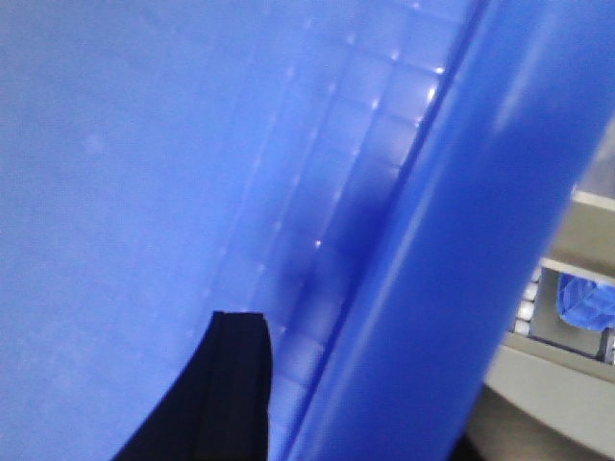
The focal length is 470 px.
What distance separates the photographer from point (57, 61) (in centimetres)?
24.9

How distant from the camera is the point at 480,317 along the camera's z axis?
72 mm

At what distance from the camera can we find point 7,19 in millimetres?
254

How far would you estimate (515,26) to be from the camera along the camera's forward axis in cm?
7.4

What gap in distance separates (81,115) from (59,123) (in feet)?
0.044

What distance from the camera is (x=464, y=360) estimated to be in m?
0.072

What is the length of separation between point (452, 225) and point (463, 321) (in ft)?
0.048

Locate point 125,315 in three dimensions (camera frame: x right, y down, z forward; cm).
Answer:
(-8.6, 4.7, 22.5)

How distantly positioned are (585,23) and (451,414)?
6.2 cm

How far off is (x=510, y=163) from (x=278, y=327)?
0.481 feet

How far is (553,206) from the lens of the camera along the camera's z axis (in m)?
0.073

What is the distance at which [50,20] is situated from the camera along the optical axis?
0.253m

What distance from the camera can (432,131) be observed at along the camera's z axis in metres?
0.152

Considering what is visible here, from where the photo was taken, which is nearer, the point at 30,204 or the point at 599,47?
the point at 599,47

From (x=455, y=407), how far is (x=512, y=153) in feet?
0.128

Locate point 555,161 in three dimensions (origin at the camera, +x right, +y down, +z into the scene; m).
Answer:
(0.038, -0.008, 0.073)

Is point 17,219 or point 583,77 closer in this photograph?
point 583,77

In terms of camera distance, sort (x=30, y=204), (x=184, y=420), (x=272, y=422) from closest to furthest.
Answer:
(x=184, y=420)
(x=272, y=422)
(x=30, y=204)

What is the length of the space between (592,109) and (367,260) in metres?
0.108

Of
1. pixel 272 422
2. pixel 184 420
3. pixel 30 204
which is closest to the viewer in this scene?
pixel 184 420

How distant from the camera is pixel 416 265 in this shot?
7.3cm

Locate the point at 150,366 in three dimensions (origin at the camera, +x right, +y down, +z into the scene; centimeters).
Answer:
(-7.7, 7.4, 23.4)
